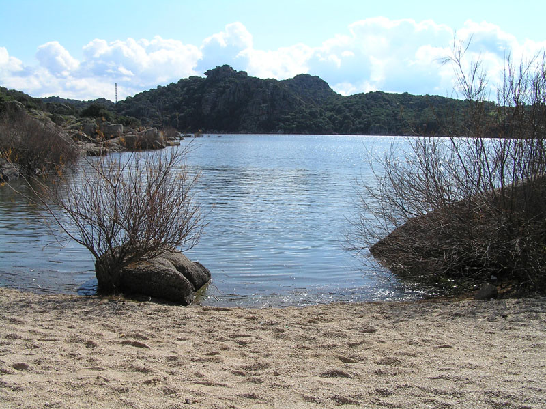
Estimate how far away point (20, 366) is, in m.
4.570
